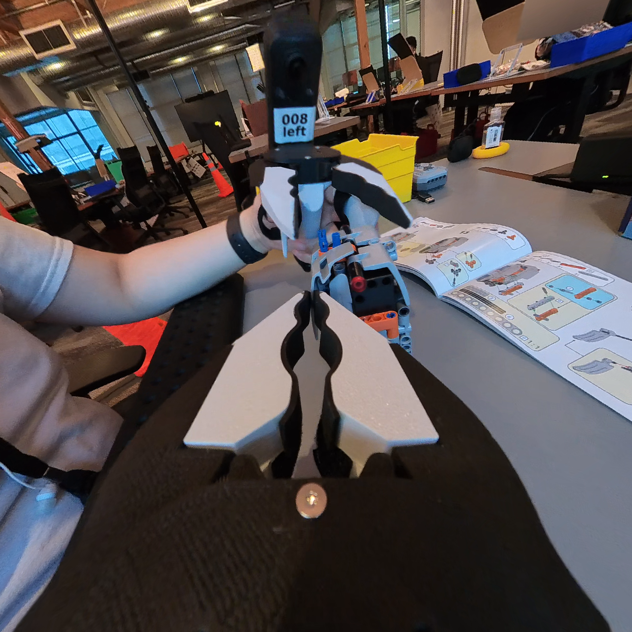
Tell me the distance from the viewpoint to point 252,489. roughly 52 millimeters
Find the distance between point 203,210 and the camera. roughly 4151 millimeters
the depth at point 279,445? roughly 72 millimeters
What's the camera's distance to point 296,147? roughly 262 millimeters
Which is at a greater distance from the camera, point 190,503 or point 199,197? point 199,197
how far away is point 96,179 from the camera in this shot roughly 4698 millimeters
